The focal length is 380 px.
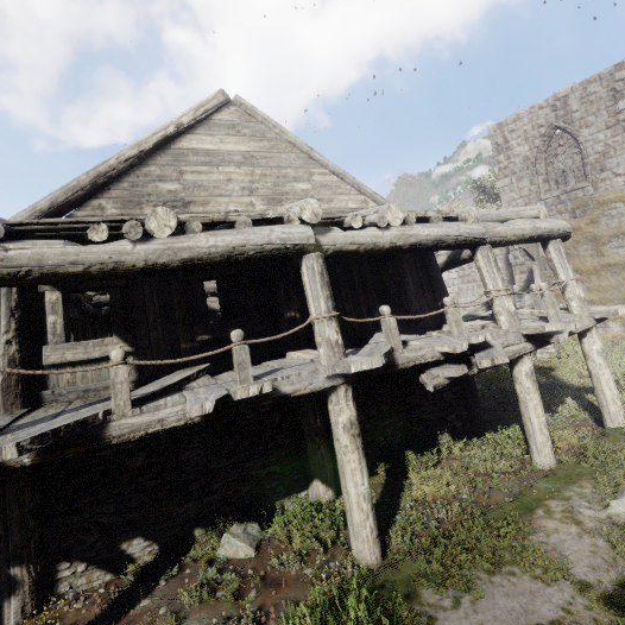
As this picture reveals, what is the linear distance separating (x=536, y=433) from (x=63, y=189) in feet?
33.5

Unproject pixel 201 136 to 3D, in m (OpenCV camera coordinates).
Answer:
(-2.43, -3.88, 8.20)

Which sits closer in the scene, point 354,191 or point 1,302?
point 1,302

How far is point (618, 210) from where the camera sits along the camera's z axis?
50.9ft

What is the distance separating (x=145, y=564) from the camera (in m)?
6.14

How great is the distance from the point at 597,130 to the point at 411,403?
15.4 metres

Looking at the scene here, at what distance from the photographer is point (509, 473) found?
7.64 metres

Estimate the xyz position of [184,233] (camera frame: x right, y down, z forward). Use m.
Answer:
(-1.89, -1.19, 5.63)

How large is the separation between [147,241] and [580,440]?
9.77m

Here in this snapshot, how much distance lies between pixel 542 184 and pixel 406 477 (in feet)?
53.0

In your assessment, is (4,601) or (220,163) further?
(220,163)

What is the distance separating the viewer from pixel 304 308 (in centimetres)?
1146

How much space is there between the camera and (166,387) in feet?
18.4

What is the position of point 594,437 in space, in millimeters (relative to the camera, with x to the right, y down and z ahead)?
(6076, 2678, 8204)

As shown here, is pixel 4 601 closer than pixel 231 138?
Yes

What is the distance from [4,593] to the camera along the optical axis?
5.58 metres

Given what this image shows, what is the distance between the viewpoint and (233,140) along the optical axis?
27.8 ft

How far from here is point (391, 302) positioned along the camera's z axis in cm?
1193

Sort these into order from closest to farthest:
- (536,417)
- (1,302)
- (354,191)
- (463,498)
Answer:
1. (1,302)
2. (463,498)
3. (536,417)
4. (354,191)

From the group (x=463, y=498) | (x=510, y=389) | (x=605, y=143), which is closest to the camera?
(x=463, y=498)

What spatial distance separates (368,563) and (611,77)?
65.4ft

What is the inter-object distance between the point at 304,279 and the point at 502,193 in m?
17.4

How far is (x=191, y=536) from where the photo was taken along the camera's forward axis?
678 centimetres
